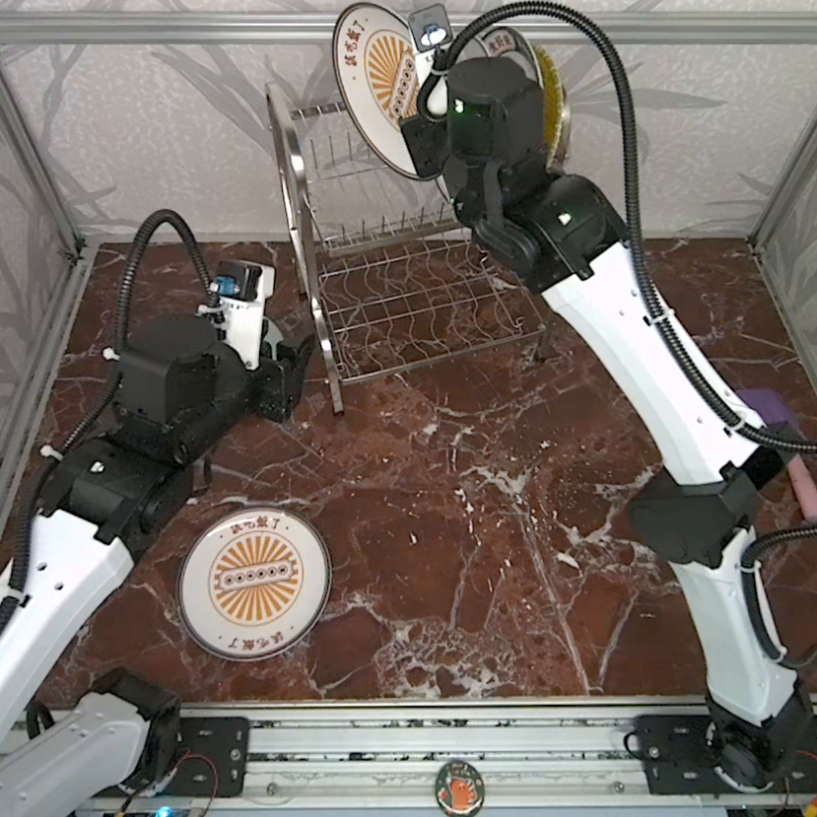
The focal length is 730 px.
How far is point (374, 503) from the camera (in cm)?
94.0
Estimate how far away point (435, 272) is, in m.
1.127
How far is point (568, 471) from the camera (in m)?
0.968
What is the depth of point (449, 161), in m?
0.597
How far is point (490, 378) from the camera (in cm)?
106.3
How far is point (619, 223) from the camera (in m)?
0.538
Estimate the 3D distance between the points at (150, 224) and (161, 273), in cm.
70.8
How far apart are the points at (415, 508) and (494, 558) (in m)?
0.115
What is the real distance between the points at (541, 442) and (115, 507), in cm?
64.3
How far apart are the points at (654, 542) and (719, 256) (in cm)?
77.4
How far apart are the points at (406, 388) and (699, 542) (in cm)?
55.4
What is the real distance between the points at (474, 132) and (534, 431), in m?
0.587
